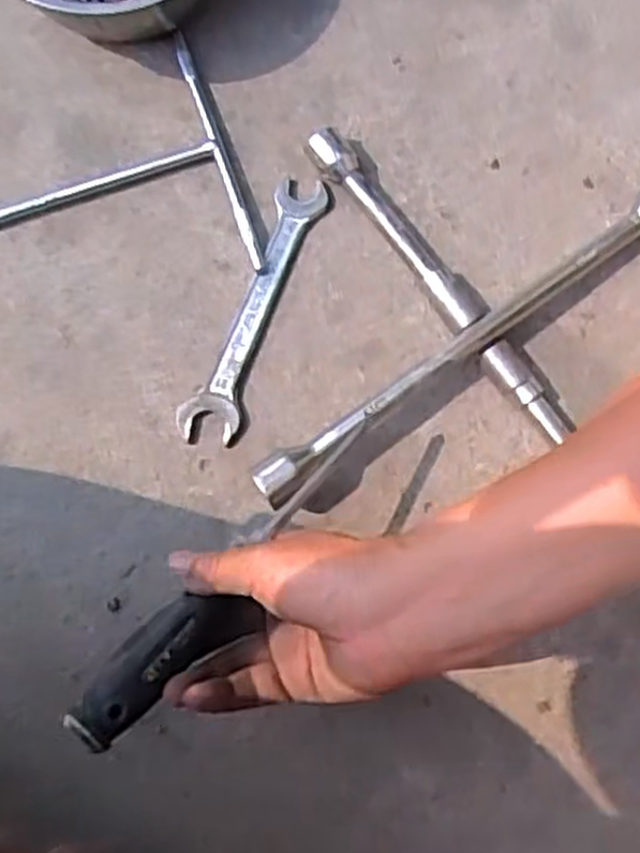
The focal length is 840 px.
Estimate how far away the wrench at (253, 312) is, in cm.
55.9
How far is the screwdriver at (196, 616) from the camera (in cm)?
42.1
